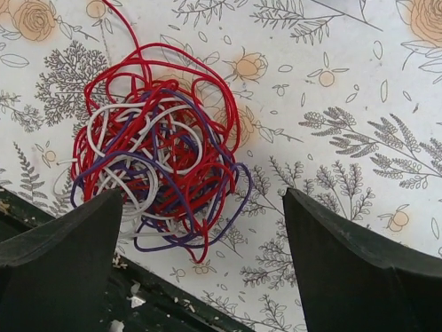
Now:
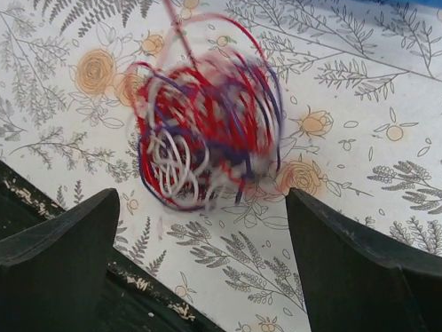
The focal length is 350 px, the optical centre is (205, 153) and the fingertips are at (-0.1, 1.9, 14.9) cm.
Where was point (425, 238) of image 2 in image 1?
[346, 179]
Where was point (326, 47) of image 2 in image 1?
out of view
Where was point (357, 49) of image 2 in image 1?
out of view
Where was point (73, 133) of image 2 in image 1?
out of view
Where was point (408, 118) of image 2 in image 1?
[340, 63]
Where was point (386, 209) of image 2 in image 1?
[314, 154]
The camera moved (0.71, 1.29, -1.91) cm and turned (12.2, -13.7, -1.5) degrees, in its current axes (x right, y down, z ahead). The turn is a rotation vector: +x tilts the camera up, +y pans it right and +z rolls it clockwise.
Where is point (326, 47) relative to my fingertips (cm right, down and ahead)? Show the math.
Match in image 1: out of view, so can't triangulate
Depth: about 22.9 cm
Right of the camera = (x - centre x) * depth / focal length = (326 - 205) * 22.9 / 350 = 7.9 cm
Down from the camera = (y - centre y) * depth / focal length = (47 - 153) * 22.9 / 350 = -6.9 cm
Offset = (right, down, depth) - fingertips = (7.9, -6.9, 22.9) - (-0.1, 1.9, 14.9) = (8.0, -8.8, 8.0) cm
Would closing now pinch that exact spot? no
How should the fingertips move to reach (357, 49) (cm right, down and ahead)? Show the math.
Match in image 1: out of view, so can't triangulate
Depth: about 22.3 cm
Right of the camera = (x - centre x) * depth / focal length = (357 - 205) * 22.3 / 350 = 9.7 cm
Down from the camera = (y - centre y) * depth / focal length = (49 - 153) * 22.3 / 350 = -6.6 cm
Offset = (right, down, depth) - fingertips = (9.7, -6.6, 22.3) - (-0.1, 1.9, 14.9) = (9.8, -8.5, 7.4) cm
Would closing now pinch that exact spot? no
